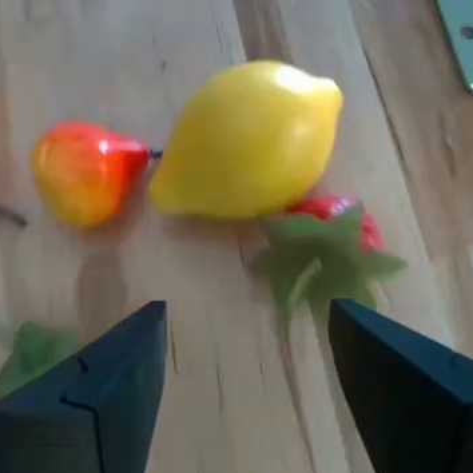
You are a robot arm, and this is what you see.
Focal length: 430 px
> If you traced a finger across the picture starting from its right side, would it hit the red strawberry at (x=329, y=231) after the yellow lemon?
no
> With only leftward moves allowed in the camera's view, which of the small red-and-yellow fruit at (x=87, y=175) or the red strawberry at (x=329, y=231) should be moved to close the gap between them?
the red strawberry
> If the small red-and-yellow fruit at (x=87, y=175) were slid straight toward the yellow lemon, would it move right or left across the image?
right
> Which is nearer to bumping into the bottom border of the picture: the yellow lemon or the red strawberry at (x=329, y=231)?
the red strawberry
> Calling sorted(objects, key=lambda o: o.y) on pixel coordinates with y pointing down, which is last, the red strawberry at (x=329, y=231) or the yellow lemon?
the red strawberry
